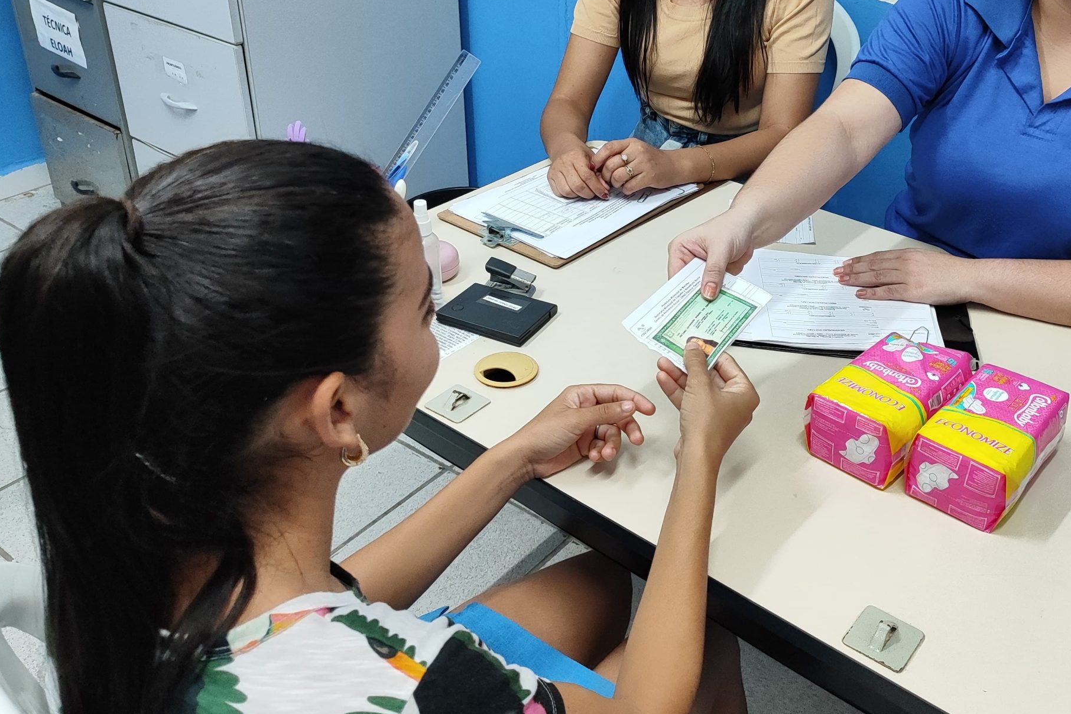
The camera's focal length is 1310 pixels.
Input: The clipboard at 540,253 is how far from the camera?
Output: The clipboard at 540,253 lies at roughly 1438 millimetres from the camera.
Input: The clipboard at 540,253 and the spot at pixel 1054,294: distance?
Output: The 3D distance between the clipboard at 540,253 and the spot at pixel 1054,294 comes to 541 millimetres.
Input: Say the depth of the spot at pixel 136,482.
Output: The spot at pixel 136,482 appears at a camera distance of 838 millimetres.
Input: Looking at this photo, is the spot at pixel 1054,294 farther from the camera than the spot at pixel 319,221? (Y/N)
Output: Y
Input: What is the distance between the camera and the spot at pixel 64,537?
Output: The spot at pixel 64,537 has a depth from the camera of 852 millimetres.
